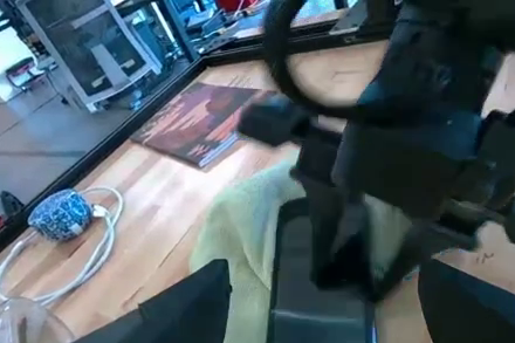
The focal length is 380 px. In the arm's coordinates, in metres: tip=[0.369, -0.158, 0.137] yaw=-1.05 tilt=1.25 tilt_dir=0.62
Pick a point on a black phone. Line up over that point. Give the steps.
Black phone: at (318, 322)
Where the gripper would land: below the picture
Gap right in the picture ~ -0.030 m
Gap up in the picture ~ 0.075 m
Picture right, in the arm's axes = (cos(yaw), sin(yaw)) = (cos(-1.05), sin(-1.05)) = (0.498, -0.867)
Picture up, in the arm's axes = (-sin(yaw), cos(yaw)) = (0.867, 0.498)
Move = gap right * picture right + gap up * picture up = -0.030 * (0.498, -0.867) + 0.075 * (0.867, 0.498) = (0.050, 0.063) m
Goal = tip + move = (0.369, -0.158) + (0.050, 0.063) = (0.419, -0.095) m
Length of the move = sqrt(0.050**2 + 0.063**2) = 0.080 m
Lined up before the move (within 0.02 m)? 0.080 >= 0.02, so no
